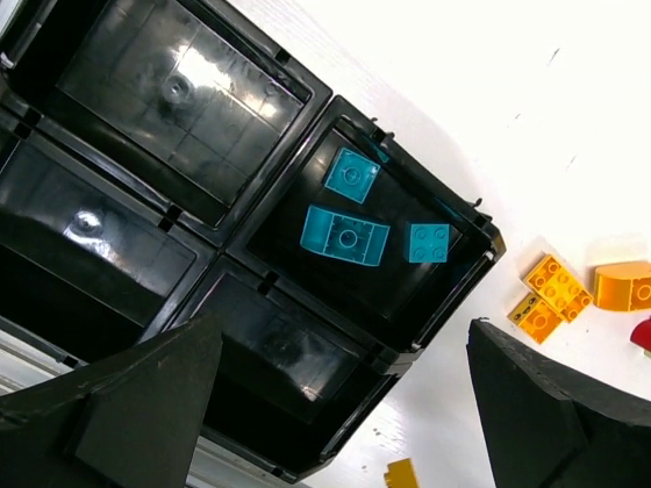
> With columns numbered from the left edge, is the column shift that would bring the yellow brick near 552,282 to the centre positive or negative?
negative
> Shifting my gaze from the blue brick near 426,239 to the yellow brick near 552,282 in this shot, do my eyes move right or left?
right
